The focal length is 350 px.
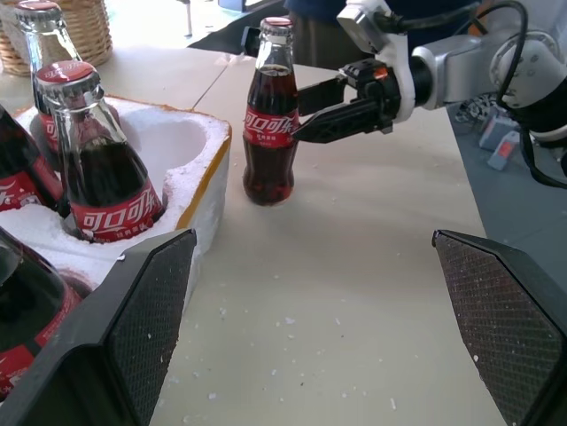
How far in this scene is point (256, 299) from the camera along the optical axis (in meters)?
0.29

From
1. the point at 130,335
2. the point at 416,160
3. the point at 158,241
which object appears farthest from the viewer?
the point at 416,160

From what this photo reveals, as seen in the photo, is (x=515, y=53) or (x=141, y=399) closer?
(x=141, y=399)

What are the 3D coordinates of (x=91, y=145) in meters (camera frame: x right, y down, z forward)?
(-0.102, -0.036, 0.184)

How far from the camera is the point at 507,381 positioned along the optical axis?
70 mm

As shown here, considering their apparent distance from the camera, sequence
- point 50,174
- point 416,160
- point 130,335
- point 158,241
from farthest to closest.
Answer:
point 416,160
point 50,174
point 158,241
point 130,335

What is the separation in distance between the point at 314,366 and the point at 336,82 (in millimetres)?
276

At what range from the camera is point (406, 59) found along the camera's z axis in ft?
0.99

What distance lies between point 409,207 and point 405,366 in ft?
0.61

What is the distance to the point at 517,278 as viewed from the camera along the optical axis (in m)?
0.07

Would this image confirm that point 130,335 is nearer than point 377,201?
Yes

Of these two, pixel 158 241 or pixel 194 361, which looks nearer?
pixel 158 241

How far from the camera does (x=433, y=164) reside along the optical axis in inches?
18.09

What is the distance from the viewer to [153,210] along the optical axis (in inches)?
8.74

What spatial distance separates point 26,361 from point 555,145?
446mm

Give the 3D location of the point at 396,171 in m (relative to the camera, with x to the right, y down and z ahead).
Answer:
(0.142, -0.053, 0.439)

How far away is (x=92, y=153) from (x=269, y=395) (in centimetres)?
18.9

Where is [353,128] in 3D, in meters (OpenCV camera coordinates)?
(0.062, -0.076, 0.310)

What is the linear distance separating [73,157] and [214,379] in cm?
16.9

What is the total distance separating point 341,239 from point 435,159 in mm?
215

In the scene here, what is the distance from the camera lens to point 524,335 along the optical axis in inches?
2.54

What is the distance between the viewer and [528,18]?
0.30 m

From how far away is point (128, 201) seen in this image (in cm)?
20.5
